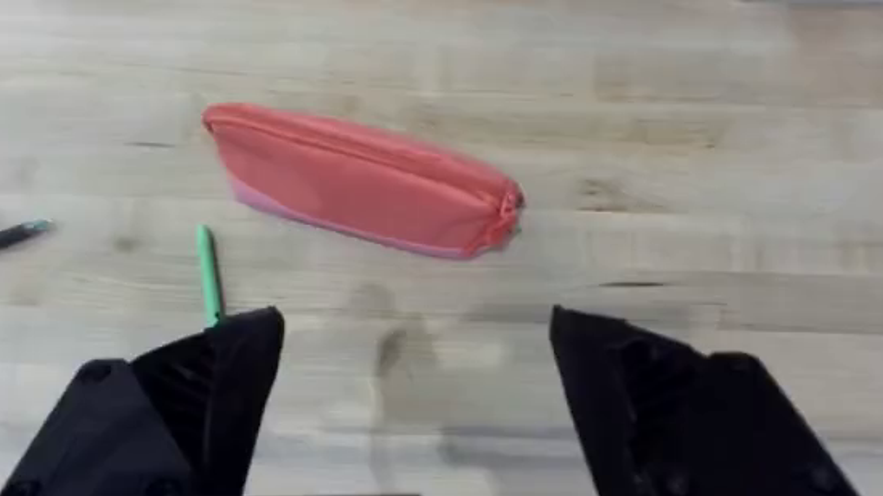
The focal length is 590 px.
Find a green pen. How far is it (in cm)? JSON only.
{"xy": [207, 275], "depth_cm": 46.2}
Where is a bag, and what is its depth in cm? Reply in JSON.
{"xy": [358, 177], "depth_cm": 39.1}
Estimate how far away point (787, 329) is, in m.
0.457
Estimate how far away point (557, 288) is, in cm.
46.4
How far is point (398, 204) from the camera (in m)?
0.399
